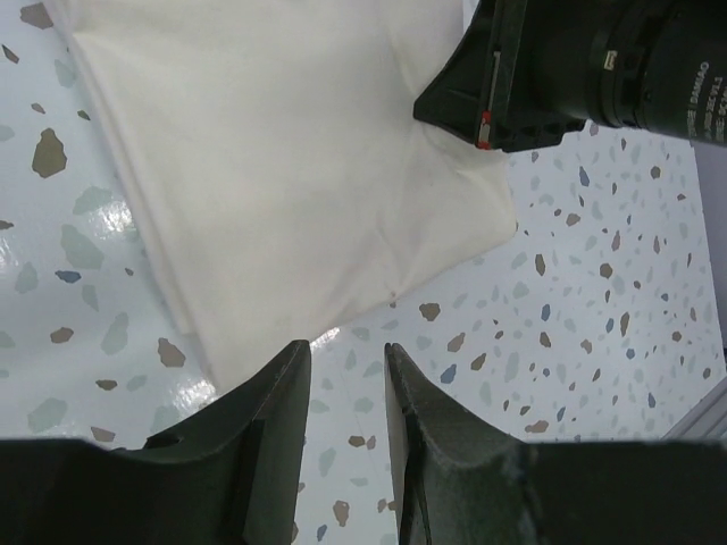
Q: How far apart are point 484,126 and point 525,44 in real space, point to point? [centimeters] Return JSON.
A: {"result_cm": 4.3}
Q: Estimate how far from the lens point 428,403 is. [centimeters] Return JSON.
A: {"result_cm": 9.1}
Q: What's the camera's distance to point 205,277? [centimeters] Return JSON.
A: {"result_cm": 26.7}
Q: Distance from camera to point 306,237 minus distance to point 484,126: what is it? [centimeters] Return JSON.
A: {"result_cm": 5.8}
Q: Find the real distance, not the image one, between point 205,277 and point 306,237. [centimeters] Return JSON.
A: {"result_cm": 6.8}
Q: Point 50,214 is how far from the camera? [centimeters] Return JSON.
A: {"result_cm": 22.9}
